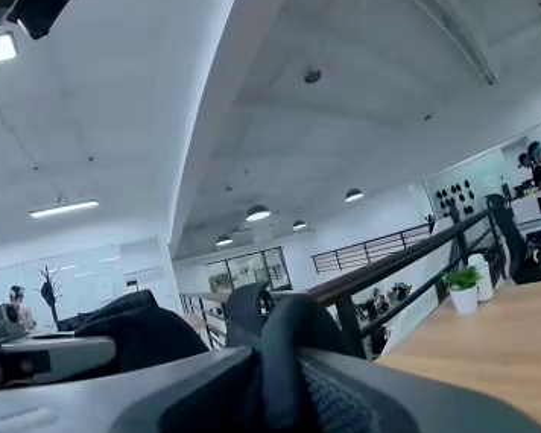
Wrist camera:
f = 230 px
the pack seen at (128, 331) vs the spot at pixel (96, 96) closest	The pack seen at (128, 331).
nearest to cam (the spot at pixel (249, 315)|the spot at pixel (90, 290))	The spot at pixel (249, 315).
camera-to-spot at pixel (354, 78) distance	11.4 feet.
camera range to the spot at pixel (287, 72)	10.2 feet.
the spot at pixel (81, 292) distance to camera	12.4 feet.
